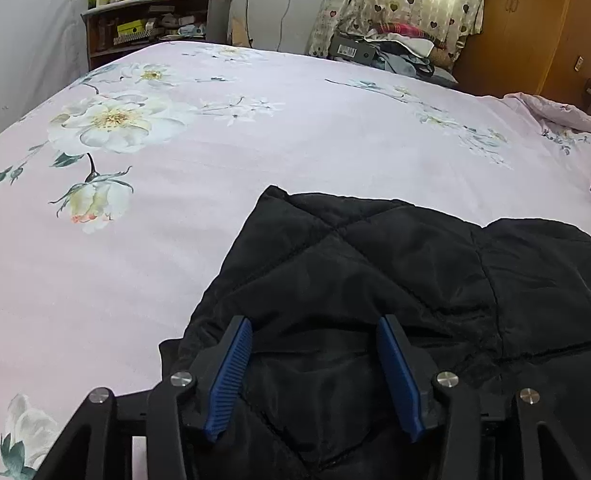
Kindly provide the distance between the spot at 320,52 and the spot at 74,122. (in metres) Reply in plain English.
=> Somewhere around 1.424 m.
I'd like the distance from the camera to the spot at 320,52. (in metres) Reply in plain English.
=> About 1.338 m.
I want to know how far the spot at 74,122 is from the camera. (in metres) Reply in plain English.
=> About 0.275 m.
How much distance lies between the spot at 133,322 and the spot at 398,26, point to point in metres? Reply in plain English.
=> The distance is about 1.644 m.
